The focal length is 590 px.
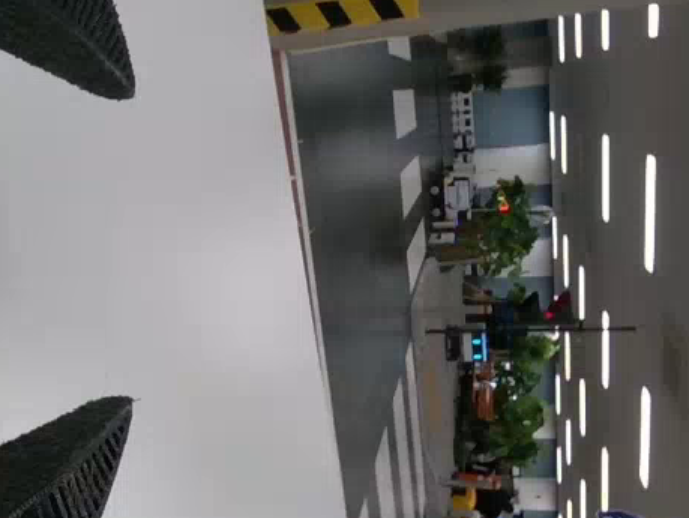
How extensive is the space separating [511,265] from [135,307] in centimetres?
923.3

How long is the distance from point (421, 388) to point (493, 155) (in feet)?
16.881

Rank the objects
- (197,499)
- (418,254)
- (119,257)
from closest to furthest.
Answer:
(119,257) → (197,499) → (418,254)

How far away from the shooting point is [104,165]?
1.078 ft

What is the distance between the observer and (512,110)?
10405 millimetres

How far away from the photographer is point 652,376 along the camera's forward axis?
6124 millimetres

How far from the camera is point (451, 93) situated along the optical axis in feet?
35.164

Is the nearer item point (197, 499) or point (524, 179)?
point (197, 499)

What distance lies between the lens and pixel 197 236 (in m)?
0.427

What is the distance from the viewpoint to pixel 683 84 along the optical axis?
4879 millimetres

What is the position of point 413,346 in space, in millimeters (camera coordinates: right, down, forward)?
(829, 1037, 7043)

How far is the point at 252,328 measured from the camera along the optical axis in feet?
1.695

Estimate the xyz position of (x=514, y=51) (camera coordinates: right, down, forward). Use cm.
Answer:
(298.7, -364.9, 1015.8)

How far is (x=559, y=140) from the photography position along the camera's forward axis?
9.874 metres

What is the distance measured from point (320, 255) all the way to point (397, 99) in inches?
143.63

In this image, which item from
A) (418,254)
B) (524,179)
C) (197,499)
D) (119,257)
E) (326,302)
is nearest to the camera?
(119,257)

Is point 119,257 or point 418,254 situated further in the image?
point 418,254

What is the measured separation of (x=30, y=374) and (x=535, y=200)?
36.213 ft

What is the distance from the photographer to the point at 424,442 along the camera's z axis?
7.415 metres

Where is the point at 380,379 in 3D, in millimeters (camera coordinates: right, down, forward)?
(322, 1057, 5217)

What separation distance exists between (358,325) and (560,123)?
6897mm

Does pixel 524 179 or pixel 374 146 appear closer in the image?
pixel 374 146

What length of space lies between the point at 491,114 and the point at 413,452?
6.385 meters
